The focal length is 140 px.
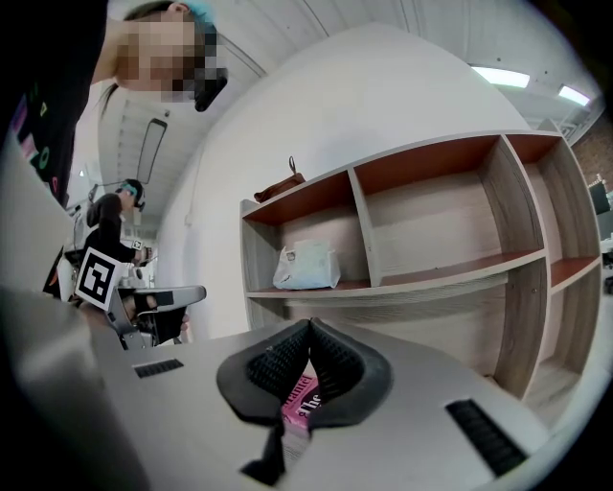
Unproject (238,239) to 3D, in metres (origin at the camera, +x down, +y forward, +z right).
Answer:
(-0.041, 0.618, -0.320)

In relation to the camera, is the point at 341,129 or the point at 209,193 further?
the point at 209,193

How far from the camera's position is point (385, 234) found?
0.32 metres

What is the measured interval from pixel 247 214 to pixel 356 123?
0.45 m

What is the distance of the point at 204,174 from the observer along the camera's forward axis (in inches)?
40.35

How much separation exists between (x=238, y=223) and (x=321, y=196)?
0.46 meters

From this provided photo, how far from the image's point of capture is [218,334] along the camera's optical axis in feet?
2.23

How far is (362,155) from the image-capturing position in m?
0.35

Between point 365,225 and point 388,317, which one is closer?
point 365,225

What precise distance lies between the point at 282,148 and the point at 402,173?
0.49 m

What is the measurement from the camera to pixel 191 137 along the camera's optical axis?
1.32 metres

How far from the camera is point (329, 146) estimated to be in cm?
41.2

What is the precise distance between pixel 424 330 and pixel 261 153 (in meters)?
0.87

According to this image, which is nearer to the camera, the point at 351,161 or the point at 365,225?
the point at 365,225

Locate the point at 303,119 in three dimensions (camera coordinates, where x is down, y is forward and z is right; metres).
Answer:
(-0.538, 0.487, -0.022)

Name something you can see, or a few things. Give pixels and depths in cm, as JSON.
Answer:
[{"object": "pack", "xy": [305, 266], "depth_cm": 27.9}]

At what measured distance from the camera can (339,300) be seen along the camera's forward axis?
14.23 inches

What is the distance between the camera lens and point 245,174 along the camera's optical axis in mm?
645
